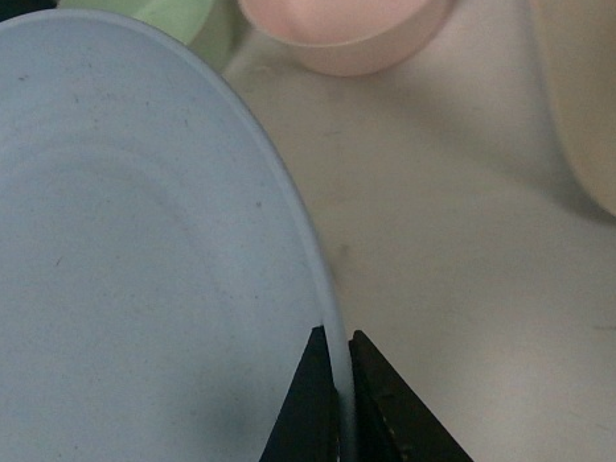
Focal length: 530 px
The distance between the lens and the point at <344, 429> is 80 mm.
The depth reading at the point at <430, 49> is 275 mm.
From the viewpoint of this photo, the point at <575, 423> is 207 mm away.
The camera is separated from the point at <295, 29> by 293 mm.
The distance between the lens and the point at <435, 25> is 265 mm.
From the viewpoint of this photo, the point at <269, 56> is 306 mm away.
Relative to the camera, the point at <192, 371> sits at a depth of 121 mm.
